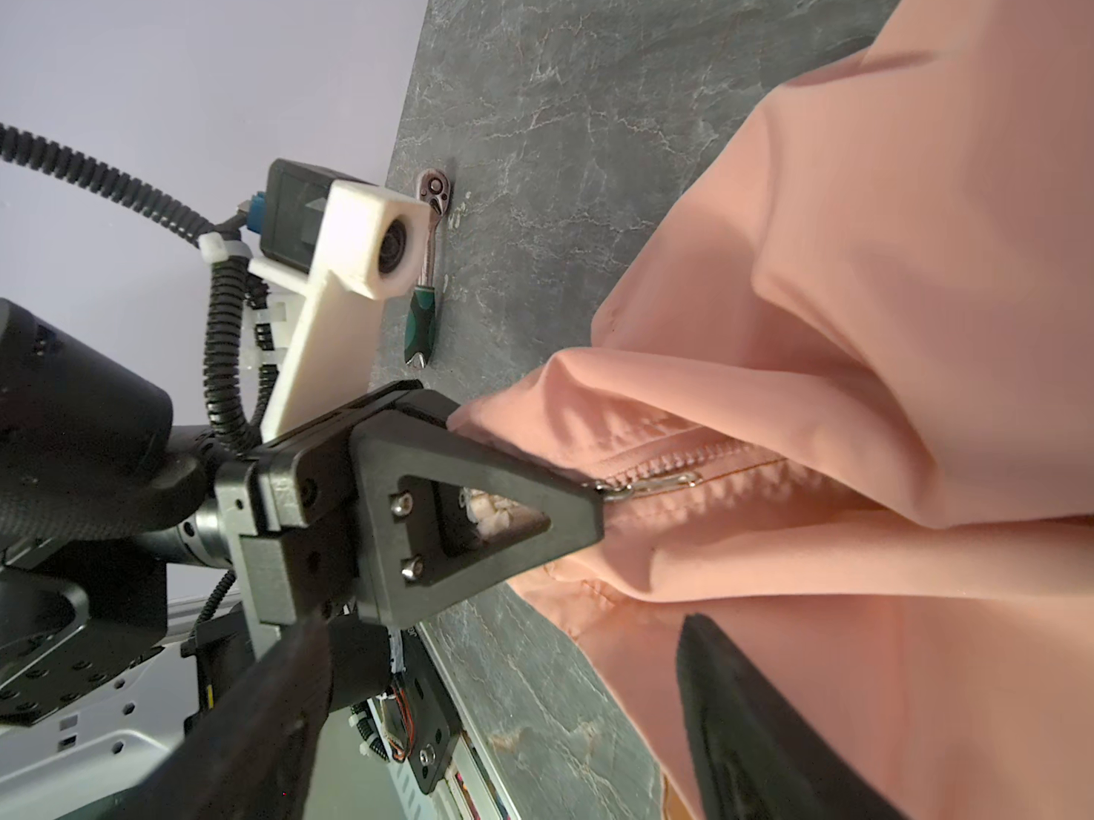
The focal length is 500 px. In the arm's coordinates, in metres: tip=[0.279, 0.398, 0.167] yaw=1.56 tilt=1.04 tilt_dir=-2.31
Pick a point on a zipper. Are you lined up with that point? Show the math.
Zipper: pixel (685, 463)
Where the gripper would land, going straight down: (720, 571)
Error right in the image ≈ -0.004 m
Error up in the image ≈ 0.029 m
Image right, in the arm's axes = (cos(yaw), sin(yaw)) = (cos(1.56), sin(1.56)) = (0.011, 1.000)
Image up, in the arm's axes = (-sin(yaw), cos(yaw)) = (-1.000, 0.011)
Move = error right × image right + error up × image up = -0.004 × (0.011, 1.000) + 0.029 × (-1.000, 0.011) = (-0.029, -0.004) m
Goal = tip + move = (0.279, 0.398) + (-0.029, -0.004) = (0.250, 0.394) m
Distance to move = √((-0.029)² + (-0.004)²) = 0.029 m
Lined up (within 0.02 m)? 0.029 ≥ 0.02, so no
